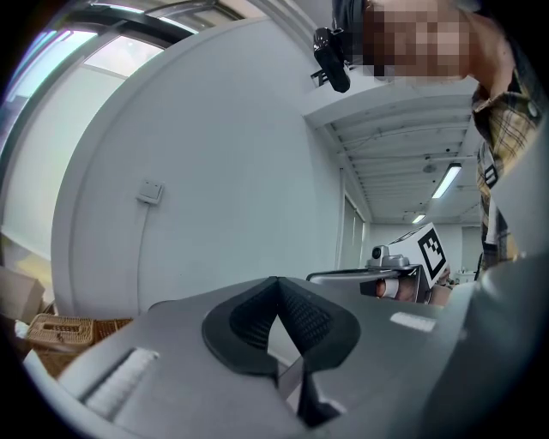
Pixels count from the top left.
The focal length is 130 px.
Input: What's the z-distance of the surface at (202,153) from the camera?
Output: 48.9 cm
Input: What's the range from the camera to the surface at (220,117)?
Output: 53.5 cm
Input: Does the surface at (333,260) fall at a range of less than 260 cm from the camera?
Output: yes
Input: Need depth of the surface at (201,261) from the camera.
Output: 48.5 cm
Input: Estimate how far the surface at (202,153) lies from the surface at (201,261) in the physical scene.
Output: 46.7 cm
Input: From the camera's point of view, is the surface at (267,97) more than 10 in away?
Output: yes
